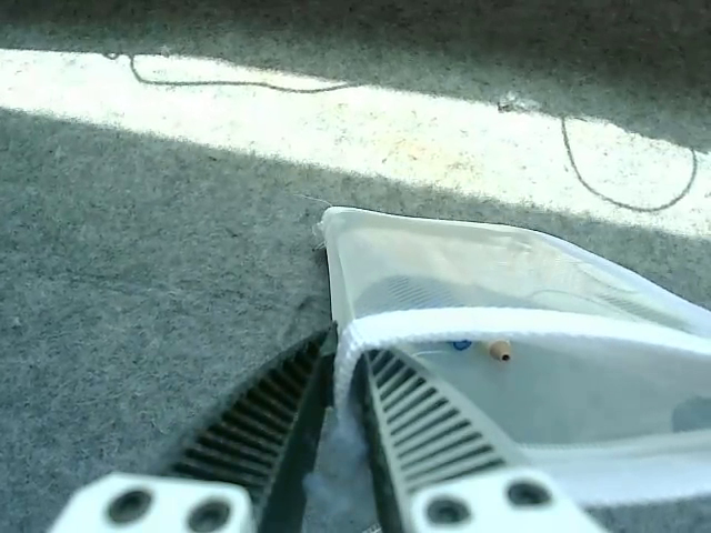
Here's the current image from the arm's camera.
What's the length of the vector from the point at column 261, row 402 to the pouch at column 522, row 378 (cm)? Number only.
19.5
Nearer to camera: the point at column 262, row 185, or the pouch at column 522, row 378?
pouch at column 522, row 378
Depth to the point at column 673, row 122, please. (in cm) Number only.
36.9
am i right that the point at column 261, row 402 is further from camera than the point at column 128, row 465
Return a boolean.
False
